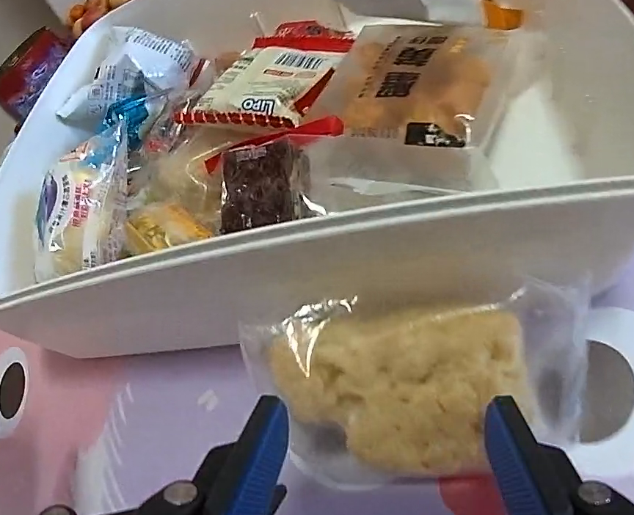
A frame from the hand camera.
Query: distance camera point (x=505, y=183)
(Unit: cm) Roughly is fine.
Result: 19cm.
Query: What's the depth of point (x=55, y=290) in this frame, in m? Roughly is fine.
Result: 0.14m.
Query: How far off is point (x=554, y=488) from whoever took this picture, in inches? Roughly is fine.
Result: 3in.
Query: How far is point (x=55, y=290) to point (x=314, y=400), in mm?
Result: 97mm.
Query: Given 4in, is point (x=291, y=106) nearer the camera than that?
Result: Nope.
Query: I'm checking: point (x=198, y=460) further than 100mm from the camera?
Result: Yep.
